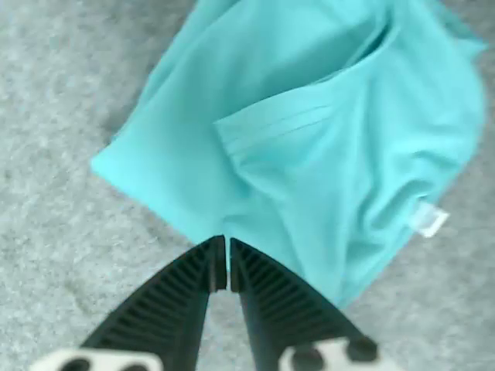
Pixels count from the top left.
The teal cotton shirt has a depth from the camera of 0.184 m.
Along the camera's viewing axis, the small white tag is 0.195 m out.
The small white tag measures 0.017 m across.
